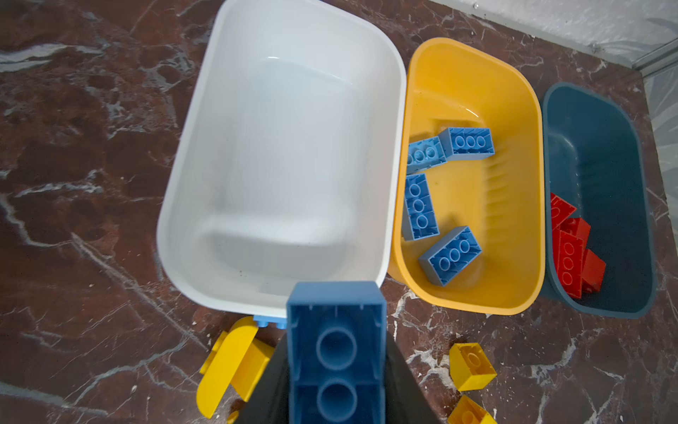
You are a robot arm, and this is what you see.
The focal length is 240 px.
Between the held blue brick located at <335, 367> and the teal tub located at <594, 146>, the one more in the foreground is the held blue brick.
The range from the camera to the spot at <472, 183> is 11.9 inches.
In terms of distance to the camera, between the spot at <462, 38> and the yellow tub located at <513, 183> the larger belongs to the spot at <462, 38>.
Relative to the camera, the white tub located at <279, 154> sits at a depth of 9.6 inches.
